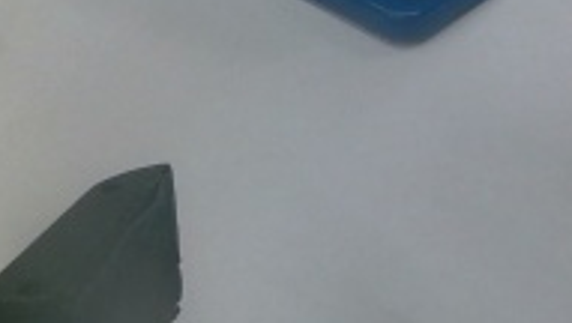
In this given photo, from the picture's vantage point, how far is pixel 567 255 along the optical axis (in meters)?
0.147

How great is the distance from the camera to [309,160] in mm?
184

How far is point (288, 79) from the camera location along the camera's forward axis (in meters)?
0.208

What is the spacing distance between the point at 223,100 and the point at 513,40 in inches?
3.68

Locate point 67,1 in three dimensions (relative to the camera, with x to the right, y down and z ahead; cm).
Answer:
(-8.5, -6.3, 26.5)

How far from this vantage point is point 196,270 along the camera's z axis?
0.167 meters

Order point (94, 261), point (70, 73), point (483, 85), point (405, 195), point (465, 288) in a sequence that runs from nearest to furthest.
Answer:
point (94, 261) < point (465, 288) < point (405, 195) < point (483, 85) < point (70, 73)

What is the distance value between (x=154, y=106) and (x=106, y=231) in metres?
0.137

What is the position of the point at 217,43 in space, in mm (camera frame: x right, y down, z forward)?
(-23, -41, 228)

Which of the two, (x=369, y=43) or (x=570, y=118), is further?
(x=369, y=43)

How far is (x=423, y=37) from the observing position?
20.7 centimetres

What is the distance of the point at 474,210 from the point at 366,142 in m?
0.038

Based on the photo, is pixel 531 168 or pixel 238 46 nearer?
pixel 531 168

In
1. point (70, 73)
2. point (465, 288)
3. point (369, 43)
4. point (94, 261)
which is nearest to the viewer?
point (94, 261)

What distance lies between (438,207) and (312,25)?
90mm

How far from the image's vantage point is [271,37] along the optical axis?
0.225 m

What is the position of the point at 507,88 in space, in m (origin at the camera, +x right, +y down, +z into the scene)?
(0.066, -0.022, 0.186)

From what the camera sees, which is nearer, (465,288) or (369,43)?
(465,288)

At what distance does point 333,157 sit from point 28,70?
0.121 m

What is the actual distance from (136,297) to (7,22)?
0.214 meters

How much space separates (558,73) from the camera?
18.6 centimetres

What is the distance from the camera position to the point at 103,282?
2.82 inches

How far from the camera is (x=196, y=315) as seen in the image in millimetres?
158
